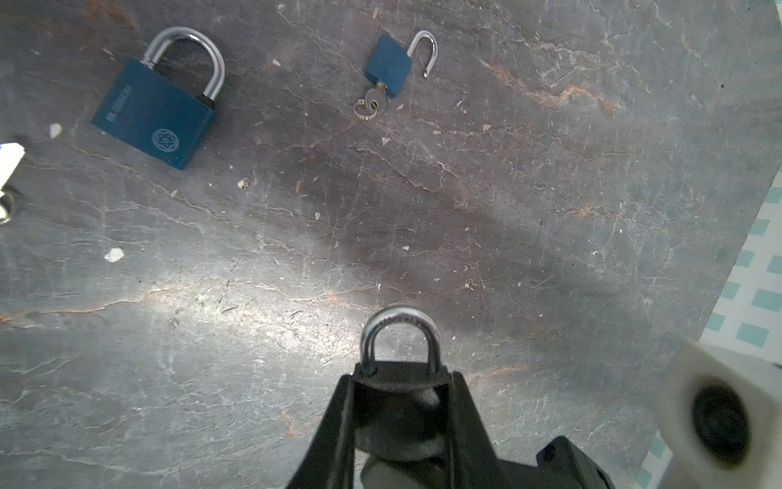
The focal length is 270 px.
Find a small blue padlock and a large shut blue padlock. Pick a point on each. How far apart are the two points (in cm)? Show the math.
Small blue padlock: pixel (389, 63), depth ≈ 17.4 cm
Large shut blue padlock: pixel (156, 114), depth ≈ 13.2 cm
Difference in the image plane ≈ 12.2 cm
Depth difference = 17.4 − 13.2 = 4.2 cm
Straight-line distance = √(difference in the image plane² + depth difference²) = √(12.2² + 4.2²) = 12.9 cm
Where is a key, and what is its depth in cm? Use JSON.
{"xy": [372, 101], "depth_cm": 17.9}
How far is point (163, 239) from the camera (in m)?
0.153
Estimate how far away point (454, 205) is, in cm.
22.5
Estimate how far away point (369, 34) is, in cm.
17.5
